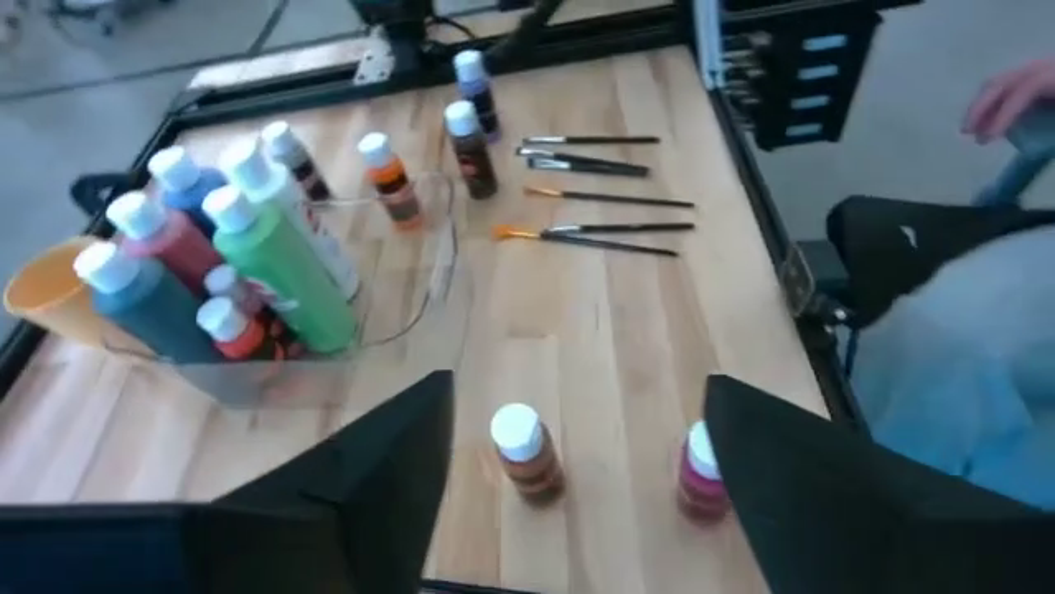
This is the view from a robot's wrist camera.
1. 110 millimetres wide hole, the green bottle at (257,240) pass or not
Yes.
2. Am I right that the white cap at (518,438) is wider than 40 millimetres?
No.
